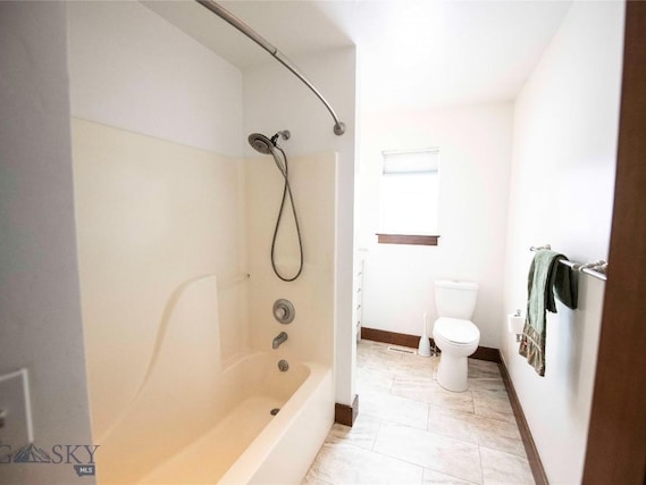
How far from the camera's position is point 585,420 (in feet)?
3.04

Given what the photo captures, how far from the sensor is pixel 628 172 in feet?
1.42

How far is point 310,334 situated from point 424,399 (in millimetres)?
1065

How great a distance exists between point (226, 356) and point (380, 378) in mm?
1311

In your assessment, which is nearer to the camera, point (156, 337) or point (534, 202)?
point (156, 337)

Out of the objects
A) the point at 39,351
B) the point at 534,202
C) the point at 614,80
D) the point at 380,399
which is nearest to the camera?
the point at 39,351

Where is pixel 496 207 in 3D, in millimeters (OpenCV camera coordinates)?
(1576, -320, 2308)

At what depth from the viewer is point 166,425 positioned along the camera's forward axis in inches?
51.6

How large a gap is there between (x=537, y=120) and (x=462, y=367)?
183 cm

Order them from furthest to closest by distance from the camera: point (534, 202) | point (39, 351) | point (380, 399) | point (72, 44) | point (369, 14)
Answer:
1. point (380, 399)
2. point (534, 202)
3. point (369, 14)
4. point (72, 44)
5. point (39, 351)

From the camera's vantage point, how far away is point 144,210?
127 centimetres

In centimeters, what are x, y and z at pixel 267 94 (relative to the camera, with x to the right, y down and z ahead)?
(-38, -102, 176)

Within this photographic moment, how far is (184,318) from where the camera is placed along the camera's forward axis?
1.43m

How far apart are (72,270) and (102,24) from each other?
1286 millimetres

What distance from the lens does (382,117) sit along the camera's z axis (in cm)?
259

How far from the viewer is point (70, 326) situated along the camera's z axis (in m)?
0.45

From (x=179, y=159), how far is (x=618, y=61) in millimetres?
1855

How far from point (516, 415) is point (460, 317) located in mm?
777

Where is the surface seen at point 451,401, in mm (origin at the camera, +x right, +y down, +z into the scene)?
(975, 1204, 1935)

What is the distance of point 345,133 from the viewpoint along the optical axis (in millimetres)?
1588

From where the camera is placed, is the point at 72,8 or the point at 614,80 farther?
the point at 72,8

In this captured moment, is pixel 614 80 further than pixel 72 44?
No

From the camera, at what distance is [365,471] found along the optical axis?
140 centimetres
